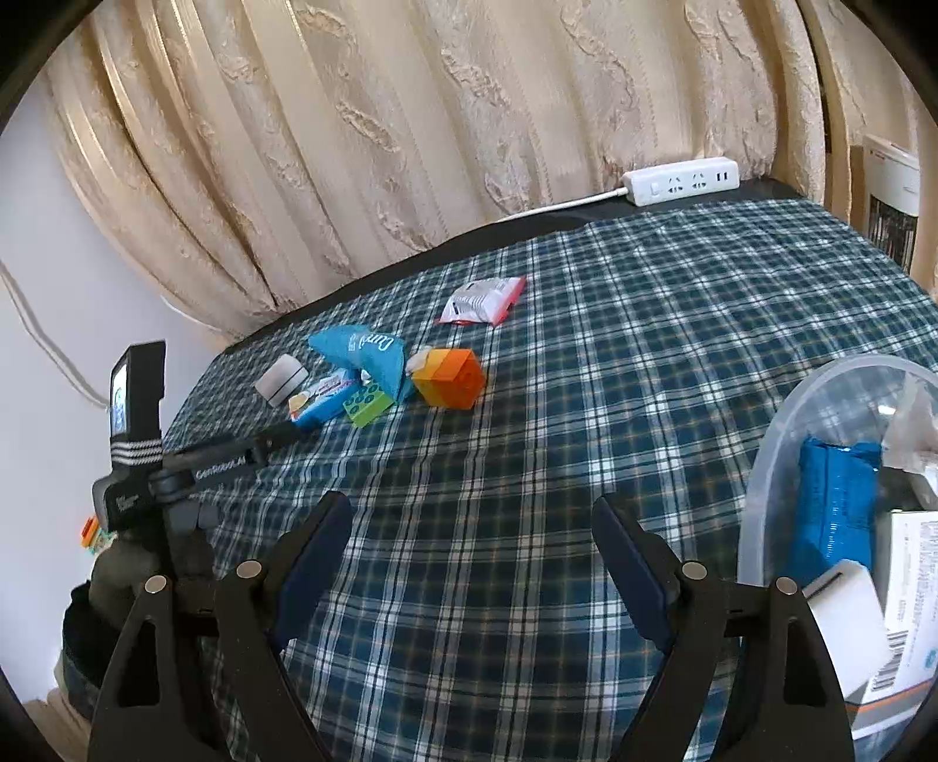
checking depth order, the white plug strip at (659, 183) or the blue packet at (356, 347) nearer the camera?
The blue packet.

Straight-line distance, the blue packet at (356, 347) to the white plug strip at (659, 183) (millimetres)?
429 millimetres.

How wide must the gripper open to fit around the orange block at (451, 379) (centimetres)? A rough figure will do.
5 centimetres.

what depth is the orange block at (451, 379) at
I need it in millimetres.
242 millimetres.

